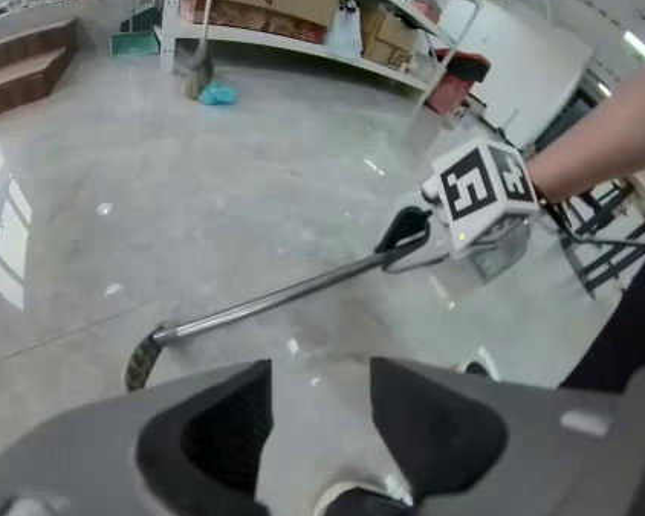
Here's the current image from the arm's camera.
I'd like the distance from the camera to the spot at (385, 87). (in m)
approx. 1.585 m

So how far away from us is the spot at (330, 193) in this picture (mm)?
approx. 539 mm

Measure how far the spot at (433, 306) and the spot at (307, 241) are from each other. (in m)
approx. 0.293 m

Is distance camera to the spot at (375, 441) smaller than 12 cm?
no

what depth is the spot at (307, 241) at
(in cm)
approx. 43.2 cm

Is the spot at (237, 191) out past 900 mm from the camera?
no

